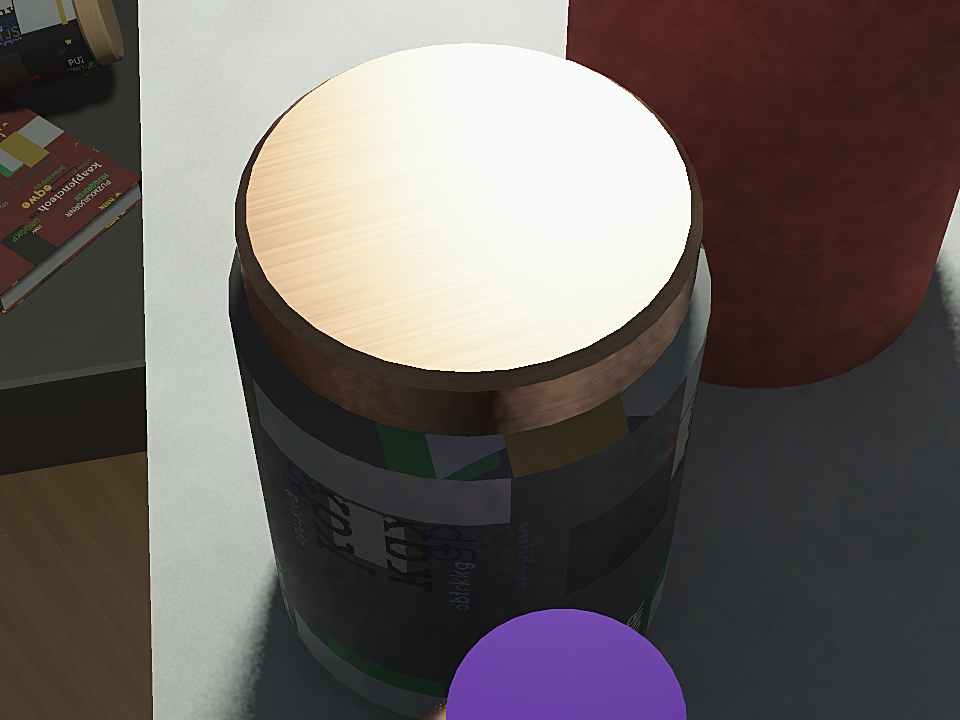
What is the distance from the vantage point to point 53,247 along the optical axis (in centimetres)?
100.4

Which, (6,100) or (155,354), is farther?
(6,100)

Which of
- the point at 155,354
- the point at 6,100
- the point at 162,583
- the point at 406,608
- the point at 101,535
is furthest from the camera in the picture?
the point at 6,100

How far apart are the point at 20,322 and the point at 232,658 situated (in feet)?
2.298

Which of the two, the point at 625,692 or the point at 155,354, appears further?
the point at 155,354

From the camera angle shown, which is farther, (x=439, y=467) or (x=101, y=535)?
(x=101, y=535)

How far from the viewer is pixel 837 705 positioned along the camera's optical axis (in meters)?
0.326

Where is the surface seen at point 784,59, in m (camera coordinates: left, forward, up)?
(-0.053, 0.296, 0.053)

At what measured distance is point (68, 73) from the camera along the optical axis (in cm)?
104.5

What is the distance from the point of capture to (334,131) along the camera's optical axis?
266 millimetres

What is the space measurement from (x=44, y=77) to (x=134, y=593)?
1.135ft

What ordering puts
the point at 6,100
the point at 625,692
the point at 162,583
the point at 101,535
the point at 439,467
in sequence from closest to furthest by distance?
the point at 625,692 < the point at 439,467 < the point at 162,583 < the point at 101,535 < the point at 6,100

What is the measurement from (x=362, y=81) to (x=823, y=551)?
0.470 ft

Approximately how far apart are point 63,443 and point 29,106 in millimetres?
286

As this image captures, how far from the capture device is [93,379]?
88.2cm

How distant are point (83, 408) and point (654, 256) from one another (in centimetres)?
69.1

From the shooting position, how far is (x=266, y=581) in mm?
343

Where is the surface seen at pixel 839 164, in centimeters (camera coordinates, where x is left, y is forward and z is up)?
(-6.7, 31.7, 3.7)

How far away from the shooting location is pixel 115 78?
1.117m

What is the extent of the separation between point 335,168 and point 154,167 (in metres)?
0.163

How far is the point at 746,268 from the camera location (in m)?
0.341

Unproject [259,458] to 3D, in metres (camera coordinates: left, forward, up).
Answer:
(0.038, 0.288, -0.017)

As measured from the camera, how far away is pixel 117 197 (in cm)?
102.9
